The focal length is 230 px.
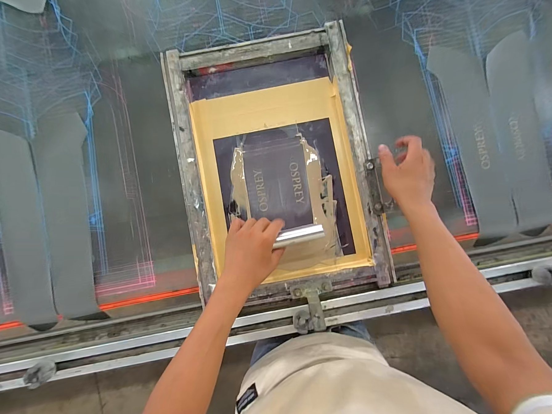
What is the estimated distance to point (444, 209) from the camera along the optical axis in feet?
1.724

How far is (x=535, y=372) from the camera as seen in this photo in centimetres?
24.2

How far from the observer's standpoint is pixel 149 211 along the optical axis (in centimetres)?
51.3

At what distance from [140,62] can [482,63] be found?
2.445ft

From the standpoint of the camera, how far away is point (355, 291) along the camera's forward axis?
1.641 ft

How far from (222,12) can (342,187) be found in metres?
0.470

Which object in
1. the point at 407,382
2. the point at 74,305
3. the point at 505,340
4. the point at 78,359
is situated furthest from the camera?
the point at 74,305

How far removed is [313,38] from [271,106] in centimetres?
16.2

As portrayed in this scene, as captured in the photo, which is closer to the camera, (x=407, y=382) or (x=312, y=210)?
(x=407, y=382)

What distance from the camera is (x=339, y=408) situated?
266mm

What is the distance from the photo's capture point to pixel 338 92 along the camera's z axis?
503 millimetres

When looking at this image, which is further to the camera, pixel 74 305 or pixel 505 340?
pixel 74 305

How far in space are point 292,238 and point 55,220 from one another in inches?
21.39

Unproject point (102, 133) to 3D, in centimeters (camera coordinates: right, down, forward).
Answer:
(-38.5, -16.3, 51.7)

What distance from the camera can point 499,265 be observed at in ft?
1.632

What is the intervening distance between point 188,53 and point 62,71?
0.291 meters

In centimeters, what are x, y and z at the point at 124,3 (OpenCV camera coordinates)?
(-33.9, -45.5, 52.2)

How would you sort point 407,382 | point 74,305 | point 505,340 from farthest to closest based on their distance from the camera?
point 74,305 > point 407,382 > point 505,340

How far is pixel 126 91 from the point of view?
52.0cm

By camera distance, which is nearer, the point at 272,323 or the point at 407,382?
the point at 407,382

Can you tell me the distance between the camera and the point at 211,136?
516 mm

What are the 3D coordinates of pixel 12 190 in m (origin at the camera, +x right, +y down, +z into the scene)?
(-0.573, -0.037, 0.507)

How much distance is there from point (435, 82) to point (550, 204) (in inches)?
14.08
